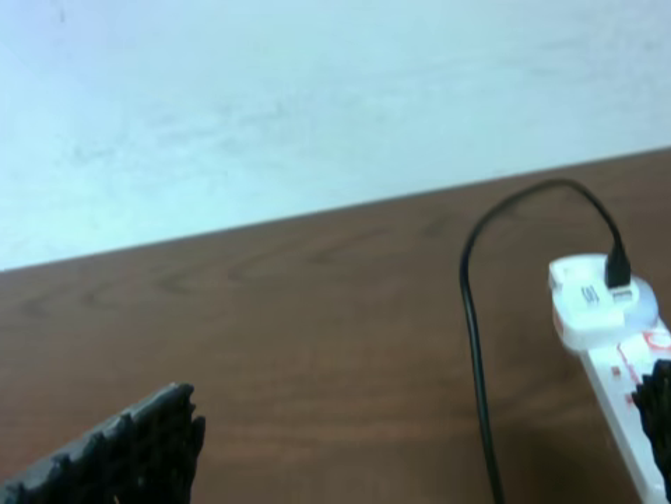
> How much space is there between your fingertips and the white adapter near [612, 331]?
Measured from the fingertips, the white adapter near [612, 331] is 10.5 inches away.
